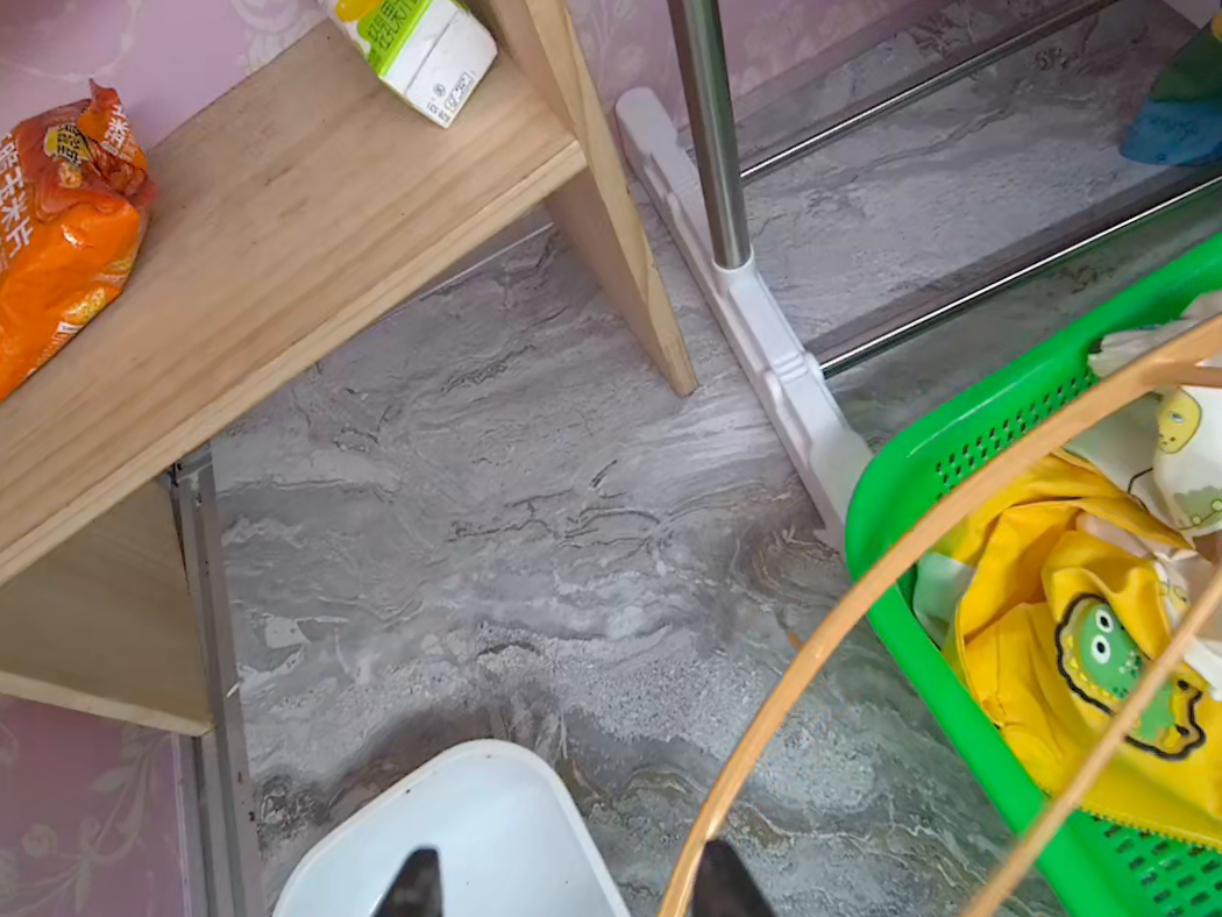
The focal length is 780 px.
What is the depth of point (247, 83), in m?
0.448
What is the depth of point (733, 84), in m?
0.639
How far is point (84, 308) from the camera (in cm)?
38.1
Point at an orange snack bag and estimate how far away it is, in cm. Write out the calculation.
Pixel: (70, 189)
Edges: (4, 398), (98, 86)
Size in pixels = sqrt((98 - 4)^2 + (398 - 86)^2) = 326 px
Actual size: about 15.7 cm
Depth = focal length * actual size / size in pixels = 780 * 15.7 / 326 = 37.6 cm
